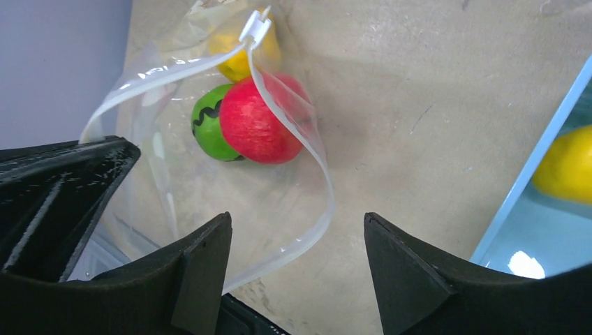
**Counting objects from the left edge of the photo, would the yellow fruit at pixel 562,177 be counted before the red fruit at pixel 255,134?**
No

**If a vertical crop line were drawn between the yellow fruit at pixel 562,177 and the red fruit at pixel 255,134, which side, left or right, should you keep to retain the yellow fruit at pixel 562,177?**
Right

